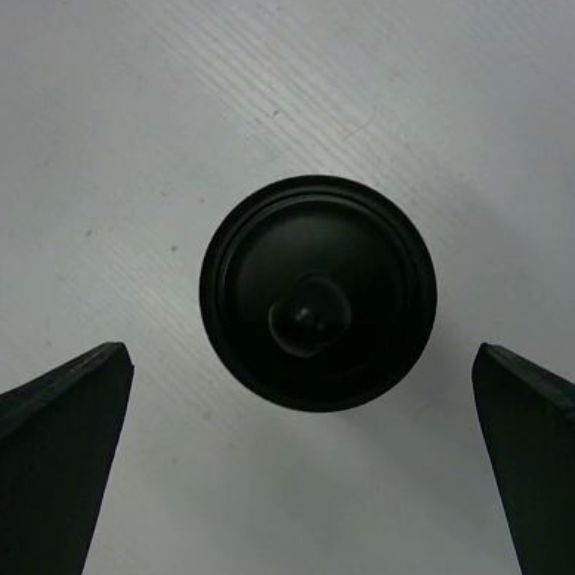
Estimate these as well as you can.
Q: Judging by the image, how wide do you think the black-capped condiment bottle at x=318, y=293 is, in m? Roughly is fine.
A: 0.06
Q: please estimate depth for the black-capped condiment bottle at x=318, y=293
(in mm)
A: 110
